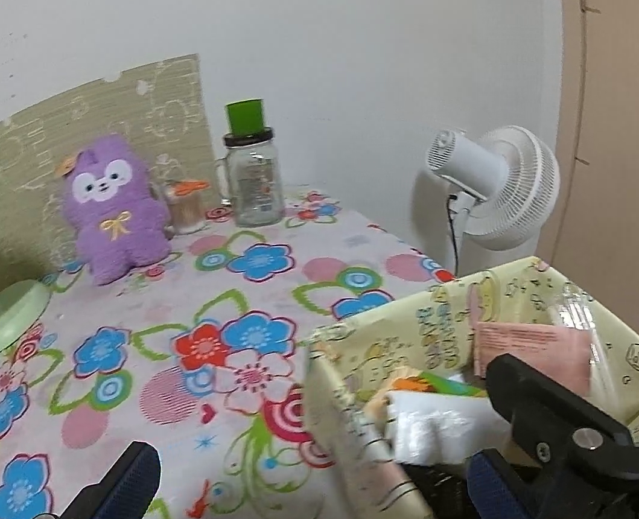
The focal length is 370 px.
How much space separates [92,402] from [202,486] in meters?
0.151

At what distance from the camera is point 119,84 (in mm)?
483

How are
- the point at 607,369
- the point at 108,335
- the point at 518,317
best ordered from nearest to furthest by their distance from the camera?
the point at 607,369 → the point at 518,317 → the point at 108,335

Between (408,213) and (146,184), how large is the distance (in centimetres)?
61.0

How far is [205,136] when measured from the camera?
594 mm

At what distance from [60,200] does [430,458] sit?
2.060ft

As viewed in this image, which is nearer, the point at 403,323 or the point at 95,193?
the point at 403,323

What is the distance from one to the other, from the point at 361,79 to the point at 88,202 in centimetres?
53.8

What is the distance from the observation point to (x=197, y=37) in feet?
1.675

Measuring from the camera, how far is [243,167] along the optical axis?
20.12 inches

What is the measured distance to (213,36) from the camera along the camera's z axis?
52.3 cm

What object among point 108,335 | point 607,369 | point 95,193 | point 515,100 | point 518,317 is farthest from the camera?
point 515,100

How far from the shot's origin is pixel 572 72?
84.4 centimetres

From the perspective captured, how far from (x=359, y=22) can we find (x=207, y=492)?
0.772 m

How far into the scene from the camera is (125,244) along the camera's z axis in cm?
45.8

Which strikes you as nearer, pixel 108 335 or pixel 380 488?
pixel 380 488

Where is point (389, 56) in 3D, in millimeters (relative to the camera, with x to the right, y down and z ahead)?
(143, -432, 685)

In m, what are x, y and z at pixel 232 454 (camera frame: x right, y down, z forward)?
(-0.063, 0.137, 0.234)

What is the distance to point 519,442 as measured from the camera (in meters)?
0.076

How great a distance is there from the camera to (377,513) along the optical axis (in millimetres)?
132

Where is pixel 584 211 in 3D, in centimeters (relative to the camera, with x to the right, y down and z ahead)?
(83.9, -20.3, 97.0)

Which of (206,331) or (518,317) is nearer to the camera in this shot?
(518,317)

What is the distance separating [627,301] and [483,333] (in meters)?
1.055
